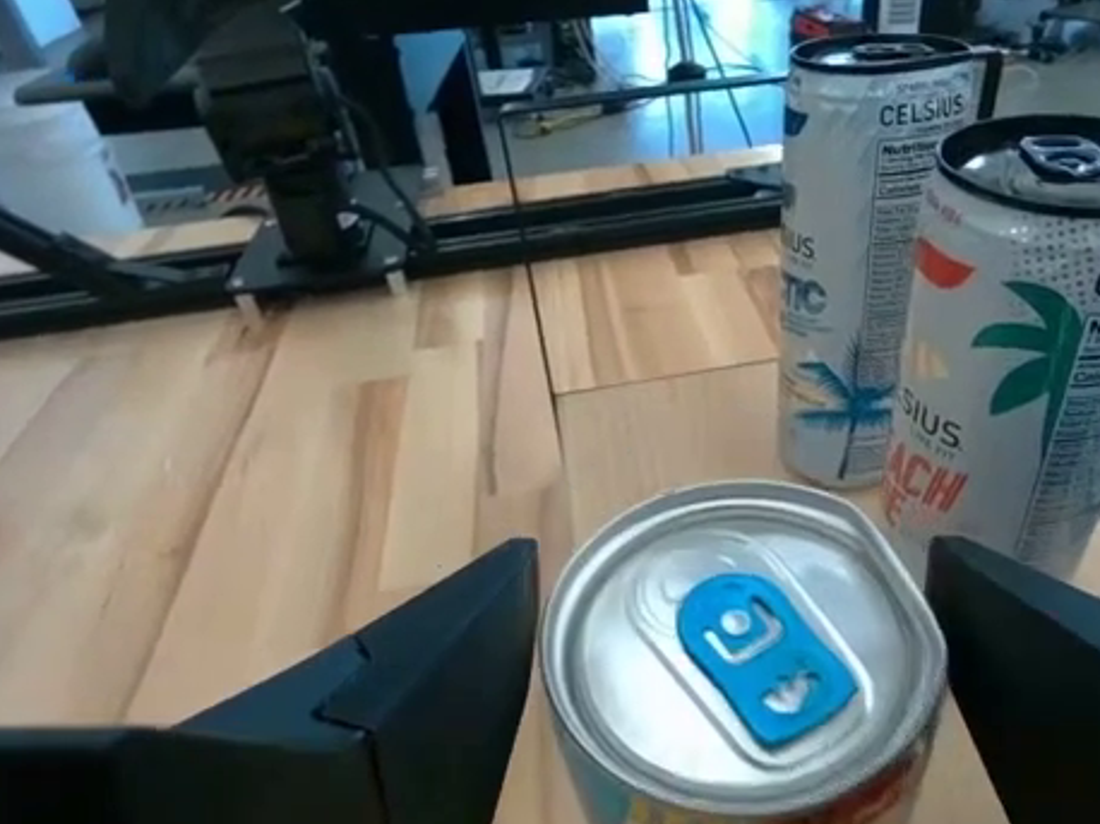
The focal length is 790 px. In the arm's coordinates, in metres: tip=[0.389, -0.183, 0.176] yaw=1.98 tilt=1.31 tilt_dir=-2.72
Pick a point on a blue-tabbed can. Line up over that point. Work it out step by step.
Blue-tabbed can: pixel (736, 657)
Going straight down, the gripper lands at: (743, 575)
Offset right in the picture ≈ -0.002 m
Offset up in the picture ≈ -0.014 m
Picture right, in the arm's axes = (cos(yaw), sin(yaw)) = (cos(1.98), sin(1.98)) = (-0.398, 0.917)
Picture up, in the arm's axes = (-sin(yaw), cos(yaw)) = (-0.917, -0.398)
Move = offset right × picture right + offset up × picture up = -0.002 × (-0.398, 0.917) + (-0.014) × (-0.917, -0.398) = (0.014, 0.004) m
Target = tip + move = (0.389, -0.183) + (0.014, 0.004) = (0.403, -0.179) m
Distance to move = √(0.014² + 0.004²) = 0.015 m
Lined up before moving (within 0.02 m)? 0.015 < 0.02, so yes
